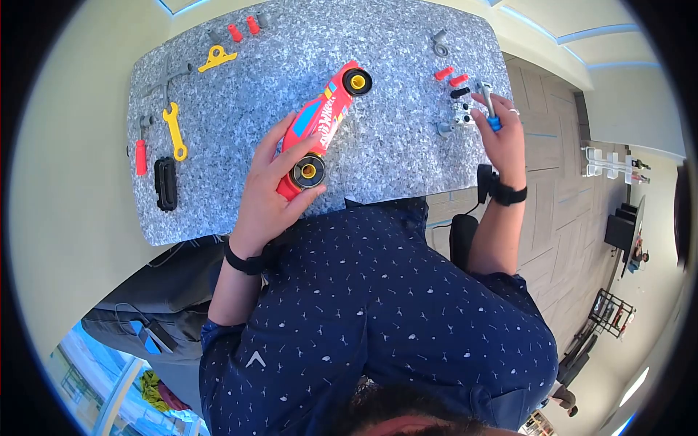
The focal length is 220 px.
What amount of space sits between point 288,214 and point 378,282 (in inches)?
5.61

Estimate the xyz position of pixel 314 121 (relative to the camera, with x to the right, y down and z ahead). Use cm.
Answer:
(-4.9, -12.6, 27.7)

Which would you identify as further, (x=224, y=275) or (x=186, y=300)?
(x=186, y=300)

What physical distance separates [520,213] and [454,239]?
18.6cm

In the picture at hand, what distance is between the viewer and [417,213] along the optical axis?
542 millimetres

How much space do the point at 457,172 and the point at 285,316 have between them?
17.17 inches

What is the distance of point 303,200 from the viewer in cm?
29.6

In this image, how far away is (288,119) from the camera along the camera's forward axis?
279 mm

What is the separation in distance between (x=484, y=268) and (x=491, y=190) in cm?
15.2

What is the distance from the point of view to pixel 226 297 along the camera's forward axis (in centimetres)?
31.7

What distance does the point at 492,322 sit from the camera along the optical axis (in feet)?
0.593

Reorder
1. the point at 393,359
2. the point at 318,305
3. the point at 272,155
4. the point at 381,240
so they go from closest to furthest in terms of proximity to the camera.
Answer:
the point at 393,359 → the point at 318,305 → the point at 272,155 → the point at 381,240

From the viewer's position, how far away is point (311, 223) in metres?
0.386

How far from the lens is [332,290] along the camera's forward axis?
0.780ft

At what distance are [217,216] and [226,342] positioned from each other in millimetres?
242

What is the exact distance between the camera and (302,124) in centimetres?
28.0

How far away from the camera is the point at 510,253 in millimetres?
335

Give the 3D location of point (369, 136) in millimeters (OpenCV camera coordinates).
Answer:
(33, -150, 405)

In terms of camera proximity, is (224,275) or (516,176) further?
(224,275)

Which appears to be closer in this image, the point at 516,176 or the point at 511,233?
the point at 516,176

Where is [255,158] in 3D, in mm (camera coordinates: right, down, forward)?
(-129, -77, 273)

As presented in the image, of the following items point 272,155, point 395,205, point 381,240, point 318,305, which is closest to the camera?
point 318,305

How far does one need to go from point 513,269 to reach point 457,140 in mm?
298
